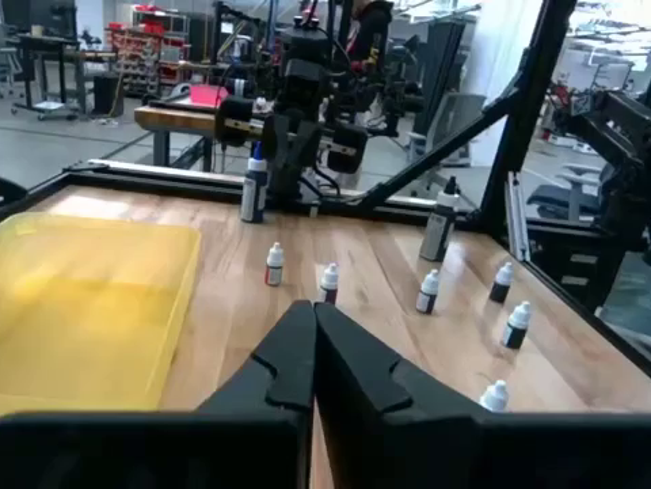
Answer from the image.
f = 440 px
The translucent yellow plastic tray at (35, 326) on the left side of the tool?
Yes.
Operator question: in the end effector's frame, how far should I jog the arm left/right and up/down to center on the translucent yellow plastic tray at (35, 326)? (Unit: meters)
Left 0.22 m / down 0.13 m.
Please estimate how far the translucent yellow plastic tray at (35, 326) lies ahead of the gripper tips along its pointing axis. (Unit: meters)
0.23 m.
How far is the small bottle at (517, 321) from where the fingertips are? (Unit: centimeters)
39 cm.
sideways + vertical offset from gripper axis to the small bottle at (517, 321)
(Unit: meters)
Right 0.22 m / down 0.15 m.
